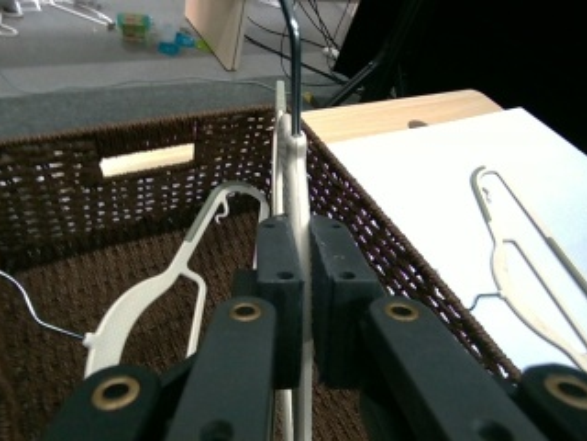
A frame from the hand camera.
<question>Which is closer: the surface at column 228, row 203, the surface at column 68, row 166?</question>
<answer>the surface at column 68, row 166</answer>
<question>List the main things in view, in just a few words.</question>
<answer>Gripper, clothes hangers, brown woven basket, white surface, cables</answer>
<question>Find how much deeper the surface at column 545, row 350 is than the basket at pixel column 15, row 193 in this image. Answer in millimetres.</question>
<answer>139 millimeters</answer>
<question>Could you tell me how far apart the basket at pixel column 15, row 193 and the surface at column 68, row 166 really are in millimetres?</question>
<answer>41 millimeters</answer>
<question>Range to the surface at column 573, row 175 in millimetres?</question>
<answer>654 millimeters</answer>
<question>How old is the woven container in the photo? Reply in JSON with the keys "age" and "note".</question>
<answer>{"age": null, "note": "The photo can't show how old the container is."}</answer>
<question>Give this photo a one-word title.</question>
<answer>Hangers</answer>
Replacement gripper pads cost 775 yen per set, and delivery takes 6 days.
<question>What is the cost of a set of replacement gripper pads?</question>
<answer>A set of replacement gripper pads costs 775 yen.</answer>
